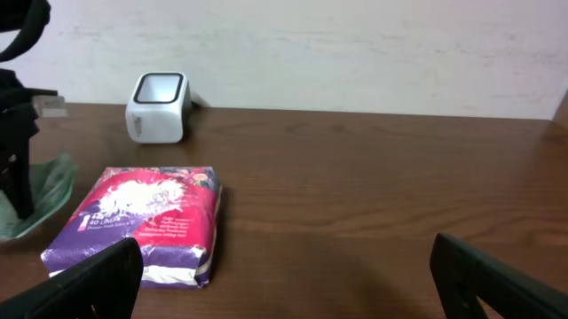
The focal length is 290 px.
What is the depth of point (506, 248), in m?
0.31
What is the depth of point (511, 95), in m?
0.57
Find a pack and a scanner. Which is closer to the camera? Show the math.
Pack: pixel (143, 222), depth ≈ 24.3 cm
Scanner: pixel (161, 105), depth ≈ 45.1 cm
Depths: 24.3 < 45.1
Closer: pack
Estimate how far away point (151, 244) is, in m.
0.23
